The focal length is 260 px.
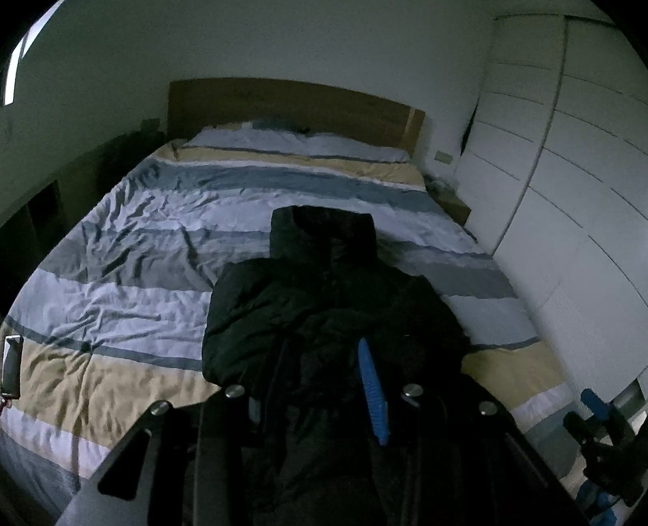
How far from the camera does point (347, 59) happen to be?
1.383 metres

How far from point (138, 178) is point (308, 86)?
48.48 inches

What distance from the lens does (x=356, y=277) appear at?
2.018ft

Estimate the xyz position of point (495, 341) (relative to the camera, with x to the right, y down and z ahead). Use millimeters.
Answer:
(472, 208, 567)

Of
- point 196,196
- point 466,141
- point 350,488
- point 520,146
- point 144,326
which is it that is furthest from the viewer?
point 466,141

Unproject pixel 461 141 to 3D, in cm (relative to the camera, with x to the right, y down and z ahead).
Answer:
(119.8, -108.5, 184.6)

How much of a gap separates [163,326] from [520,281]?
1822 mm

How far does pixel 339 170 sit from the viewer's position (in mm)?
1415

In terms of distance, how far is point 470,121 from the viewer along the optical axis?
1.725 m

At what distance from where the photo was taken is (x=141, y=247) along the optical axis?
0.598 meters

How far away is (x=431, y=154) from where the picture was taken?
1.907 m

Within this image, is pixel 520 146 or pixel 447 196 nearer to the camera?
pixel 520 146

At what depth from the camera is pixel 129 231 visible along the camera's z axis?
0.643 metres

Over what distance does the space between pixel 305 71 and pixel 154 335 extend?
70.32 inches

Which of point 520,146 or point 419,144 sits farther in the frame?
point 419,144

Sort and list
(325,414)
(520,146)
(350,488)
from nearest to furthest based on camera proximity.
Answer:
(350,488) < (325,414) < (520,146)

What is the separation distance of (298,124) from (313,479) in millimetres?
1853

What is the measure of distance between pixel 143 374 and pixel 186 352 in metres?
0.097

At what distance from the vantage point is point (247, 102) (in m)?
1.464

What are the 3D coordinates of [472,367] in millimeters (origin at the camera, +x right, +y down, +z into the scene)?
(342, 237, 484)

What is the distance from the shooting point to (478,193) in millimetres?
1735

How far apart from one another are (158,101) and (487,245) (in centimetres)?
266.4
